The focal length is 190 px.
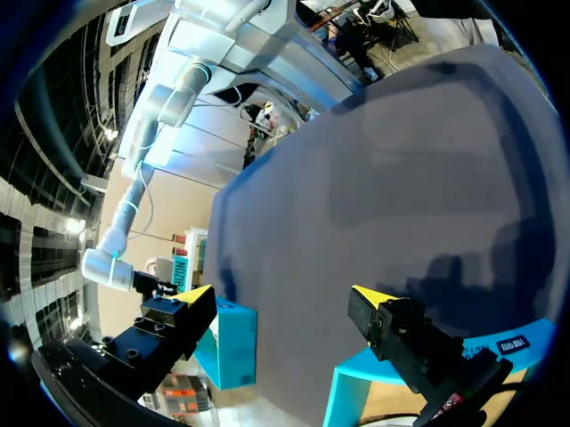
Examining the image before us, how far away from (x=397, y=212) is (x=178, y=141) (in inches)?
103.35

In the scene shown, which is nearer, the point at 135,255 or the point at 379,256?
the point at 379,256

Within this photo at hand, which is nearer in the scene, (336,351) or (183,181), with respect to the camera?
(336,351)

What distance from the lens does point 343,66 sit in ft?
2.168

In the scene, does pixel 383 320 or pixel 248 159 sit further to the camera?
pixel 248 159

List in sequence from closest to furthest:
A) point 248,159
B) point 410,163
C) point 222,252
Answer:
point 410,163
point 222,252
point 248,159

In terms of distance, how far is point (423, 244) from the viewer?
259 mm

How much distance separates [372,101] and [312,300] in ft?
1.783

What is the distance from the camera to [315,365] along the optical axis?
0.347 meters

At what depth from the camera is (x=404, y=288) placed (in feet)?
0.869

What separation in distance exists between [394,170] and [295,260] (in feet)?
1.096

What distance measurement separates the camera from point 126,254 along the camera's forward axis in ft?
5.494

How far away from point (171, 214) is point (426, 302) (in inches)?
95.26

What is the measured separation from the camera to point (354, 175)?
16.19 inches

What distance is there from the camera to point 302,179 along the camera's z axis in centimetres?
55.7

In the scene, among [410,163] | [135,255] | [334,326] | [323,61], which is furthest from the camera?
[135,255]

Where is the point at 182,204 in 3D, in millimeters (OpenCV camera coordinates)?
(-1257, -171, 2099)

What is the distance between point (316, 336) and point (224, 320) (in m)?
0.280

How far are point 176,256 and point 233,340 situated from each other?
148.5 centimetres

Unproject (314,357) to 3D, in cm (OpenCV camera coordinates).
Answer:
(7.5, 33.5, 35.7)

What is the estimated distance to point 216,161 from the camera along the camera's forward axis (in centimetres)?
246.4

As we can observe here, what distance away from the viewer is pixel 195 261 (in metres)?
1.868

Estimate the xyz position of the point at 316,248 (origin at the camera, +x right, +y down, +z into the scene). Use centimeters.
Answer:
(8.1, 7.5, 45.1)
